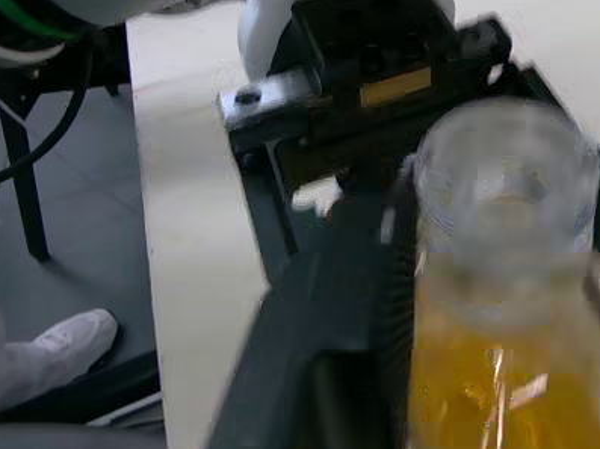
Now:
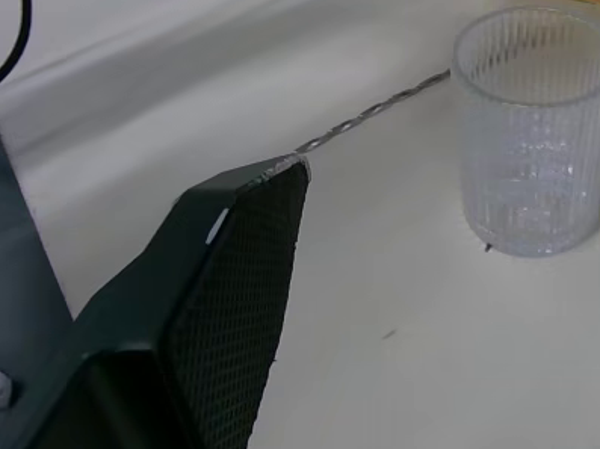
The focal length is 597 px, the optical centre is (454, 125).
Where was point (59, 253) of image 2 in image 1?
[171, 319]
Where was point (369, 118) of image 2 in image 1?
hidden
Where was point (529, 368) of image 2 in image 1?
out of view
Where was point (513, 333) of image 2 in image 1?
out of view
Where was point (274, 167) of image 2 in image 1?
on the gripper
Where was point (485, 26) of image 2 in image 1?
out of view
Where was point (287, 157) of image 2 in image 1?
on the gripper
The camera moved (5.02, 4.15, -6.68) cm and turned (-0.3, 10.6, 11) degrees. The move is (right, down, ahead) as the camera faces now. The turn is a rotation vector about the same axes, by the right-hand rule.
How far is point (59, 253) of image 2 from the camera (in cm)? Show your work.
Match in image 1: (171, 319)
Lens distortion: too large to triangulate
Estimated depth ≈ 28.5 cm
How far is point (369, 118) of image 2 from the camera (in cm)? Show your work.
Match in image 1: hidden, so can't triangulate
Estimated depth ≈ 34.8 cm
